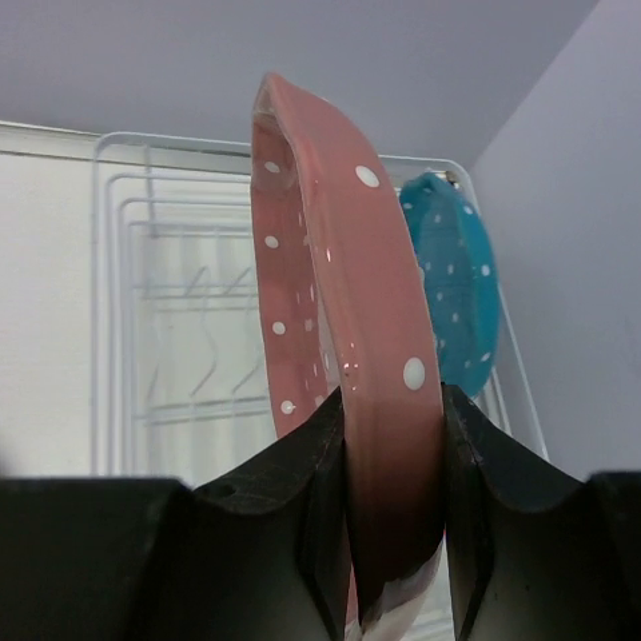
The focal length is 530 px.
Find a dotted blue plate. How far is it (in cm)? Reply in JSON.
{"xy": [449, 237], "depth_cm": 38.0}
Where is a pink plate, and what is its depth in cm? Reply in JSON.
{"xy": [345, 319], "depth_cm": 10.9}
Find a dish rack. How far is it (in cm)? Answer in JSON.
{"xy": [179, 377], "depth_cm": 43.4}
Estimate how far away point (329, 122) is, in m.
0.137
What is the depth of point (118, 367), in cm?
42.0
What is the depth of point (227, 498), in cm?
6.7
